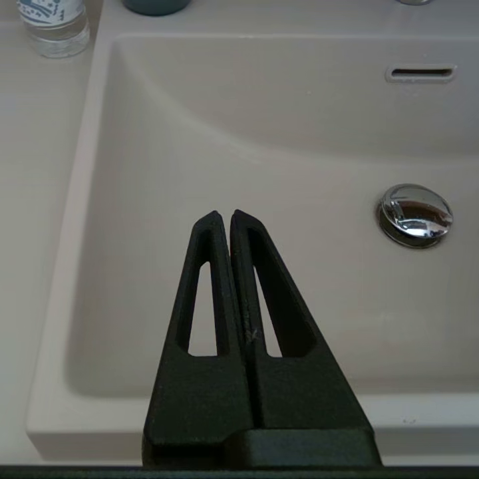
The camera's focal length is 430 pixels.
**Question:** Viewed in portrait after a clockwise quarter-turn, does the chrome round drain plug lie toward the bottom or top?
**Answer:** bottom

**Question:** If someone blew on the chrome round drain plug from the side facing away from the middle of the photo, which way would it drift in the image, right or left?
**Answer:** left

